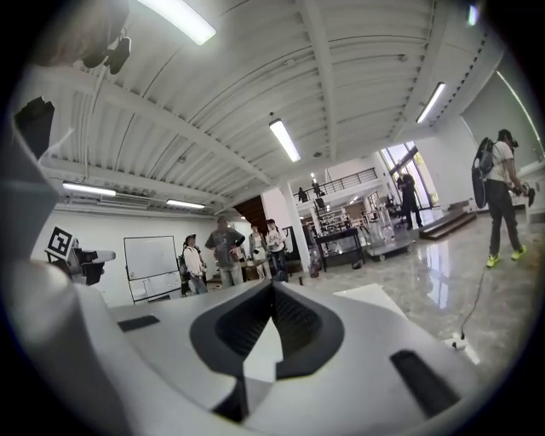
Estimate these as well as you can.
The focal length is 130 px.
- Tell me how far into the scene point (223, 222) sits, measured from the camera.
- Approx. 7.0 feet
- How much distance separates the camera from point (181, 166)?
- Approx. 7.3 feet
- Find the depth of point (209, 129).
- Approx. 5.4 feet
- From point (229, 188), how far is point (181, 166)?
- Approx. 4.6 feet
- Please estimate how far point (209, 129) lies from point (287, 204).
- Approx. 8.8 feet
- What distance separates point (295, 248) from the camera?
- Approx. 12.8 feet
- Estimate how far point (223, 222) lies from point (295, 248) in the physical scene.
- Approx. 8.3 feet
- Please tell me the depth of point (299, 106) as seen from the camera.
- Approx. 5.2 feet
